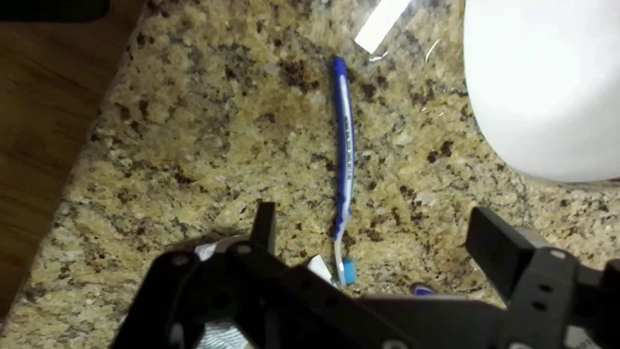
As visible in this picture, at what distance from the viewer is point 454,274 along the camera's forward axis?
32.4 cm

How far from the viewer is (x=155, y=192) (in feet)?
0.80

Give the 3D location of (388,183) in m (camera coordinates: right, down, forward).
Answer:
(0.058, 0.005, 0.264)

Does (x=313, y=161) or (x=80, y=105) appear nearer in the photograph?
(x=313, y=161)

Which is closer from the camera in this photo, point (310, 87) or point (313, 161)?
point (310, 87)

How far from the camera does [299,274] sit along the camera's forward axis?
0.312 feet

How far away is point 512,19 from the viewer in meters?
0.22

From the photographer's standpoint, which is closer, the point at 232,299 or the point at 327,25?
the point at 232,299

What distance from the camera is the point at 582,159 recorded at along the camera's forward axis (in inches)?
11.13

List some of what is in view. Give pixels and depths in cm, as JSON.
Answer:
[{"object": "speckled granite counter", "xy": [217, 160], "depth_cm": 23.6}, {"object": "sink", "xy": [542, 87], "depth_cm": 24.8}]

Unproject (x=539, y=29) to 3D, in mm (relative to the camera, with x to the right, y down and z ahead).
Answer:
(147, -94, 227)

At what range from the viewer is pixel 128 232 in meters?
0.26

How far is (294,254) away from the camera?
0.29 metres

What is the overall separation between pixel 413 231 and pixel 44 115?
3.361 feet

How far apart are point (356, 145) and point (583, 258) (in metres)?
0.26

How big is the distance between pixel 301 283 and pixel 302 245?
194mm

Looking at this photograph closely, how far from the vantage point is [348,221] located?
27.3 cm

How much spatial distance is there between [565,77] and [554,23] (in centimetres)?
4.1
